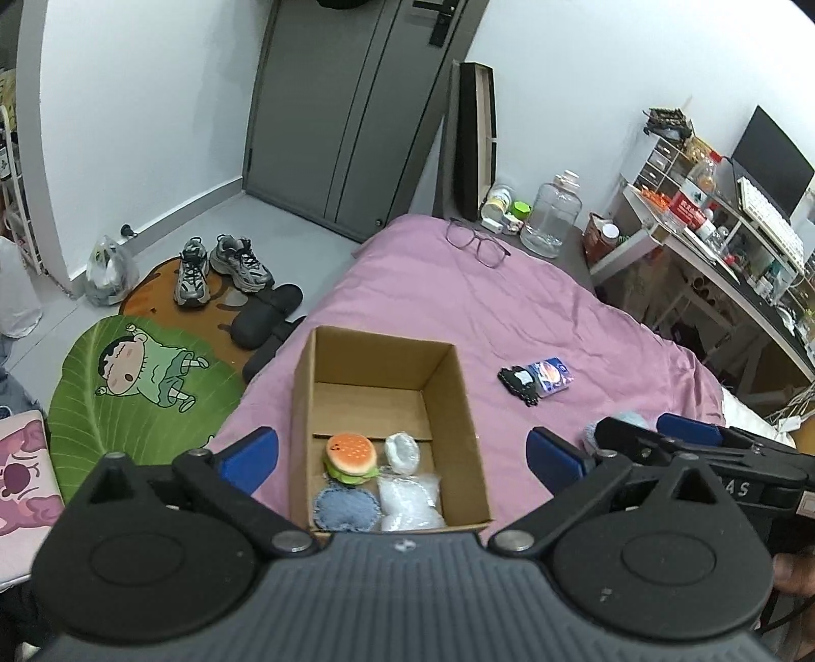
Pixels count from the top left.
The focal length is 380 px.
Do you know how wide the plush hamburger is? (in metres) Approximately 0.051 meters.
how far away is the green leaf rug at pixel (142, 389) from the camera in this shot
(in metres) Approximately 0.800 meters.
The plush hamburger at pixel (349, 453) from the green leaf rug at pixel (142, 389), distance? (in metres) Approximately 0.754 meters.
